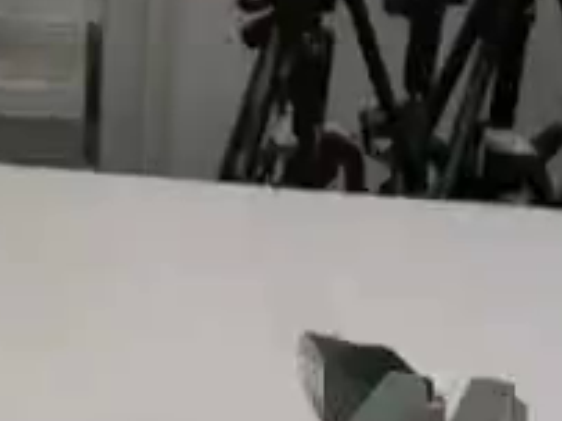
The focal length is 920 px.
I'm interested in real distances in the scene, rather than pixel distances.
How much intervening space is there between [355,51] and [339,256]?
0.99 metres

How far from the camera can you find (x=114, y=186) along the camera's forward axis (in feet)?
1.99

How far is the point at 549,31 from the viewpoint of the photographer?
4.519 feet

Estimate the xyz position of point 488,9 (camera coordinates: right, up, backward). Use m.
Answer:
(0.254, 0.255, -1.217)

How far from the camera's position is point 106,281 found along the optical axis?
0.48 metres

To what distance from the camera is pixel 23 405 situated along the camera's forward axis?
365 millimetres

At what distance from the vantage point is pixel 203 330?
44.1 cm

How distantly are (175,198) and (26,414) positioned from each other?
25.9cm

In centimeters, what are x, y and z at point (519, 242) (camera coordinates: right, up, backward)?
(13.7, -1.8, -58.4)

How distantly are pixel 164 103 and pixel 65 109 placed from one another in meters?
0.54

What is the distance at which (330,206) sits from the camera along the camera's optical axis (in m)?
0.61

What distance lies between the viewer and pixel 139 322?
439 millimetres

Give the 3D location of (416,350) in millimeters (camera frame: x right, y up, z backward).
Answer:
(60, -64, -448)

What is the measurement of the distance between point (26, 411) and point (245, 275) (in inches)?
6.67

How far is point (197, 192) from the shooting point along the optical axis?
0.61m

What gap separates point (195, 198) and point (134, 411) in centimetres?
24.8

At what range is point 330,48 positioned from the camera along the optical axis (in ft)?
3.60
